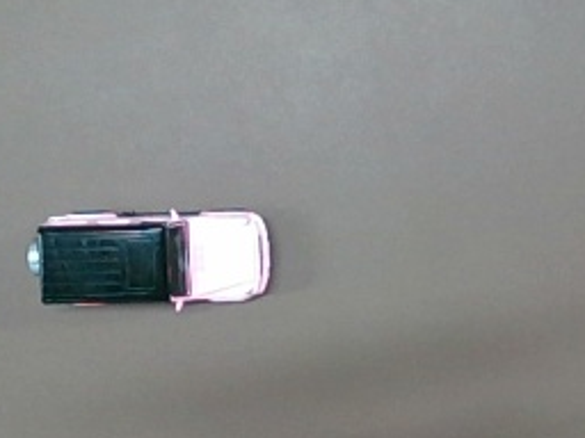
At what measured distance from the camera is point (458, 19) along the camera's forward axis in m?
0.497

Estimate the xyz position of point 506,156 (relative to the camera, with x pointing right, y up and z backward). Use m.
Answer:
(0.122, 0.035, -0.501)

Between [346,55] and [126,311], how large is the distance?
0.195 metres

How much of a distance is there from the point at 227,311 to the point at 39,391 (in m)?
0.123

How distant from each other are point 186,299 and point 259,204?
6.9 cm

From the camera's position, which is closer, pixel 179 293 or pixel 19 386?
pixel 179 293

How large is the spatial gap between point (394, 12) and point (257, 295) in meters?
0.178

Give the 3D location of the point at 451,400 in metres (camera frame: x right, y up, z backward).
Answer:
(0.094, -0.108, -0.514)

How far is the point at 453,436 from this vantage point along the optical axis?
0.515 m

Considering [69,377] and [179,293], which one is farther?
[69,377]

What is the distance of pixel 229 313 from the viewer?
0.521 m

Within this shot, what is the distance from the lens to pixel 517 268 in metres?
0.505

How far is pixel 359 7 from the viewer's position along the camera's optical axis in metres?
0.501

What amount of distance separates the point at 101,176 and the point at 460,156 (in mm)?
206

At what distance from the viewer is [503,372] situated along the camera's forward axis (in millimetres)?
510

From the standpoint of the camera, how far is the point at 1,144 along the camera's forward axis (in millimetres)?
522

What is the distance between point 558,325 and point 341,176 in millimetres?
153

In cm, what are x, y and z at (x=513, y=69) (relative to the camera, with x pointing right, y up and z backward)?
(12.4, 8.3, -49.7)

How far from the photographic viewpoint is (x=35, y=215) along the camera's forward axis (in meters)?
0.524

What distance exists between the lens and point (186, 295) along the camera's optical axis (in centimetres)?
50.1
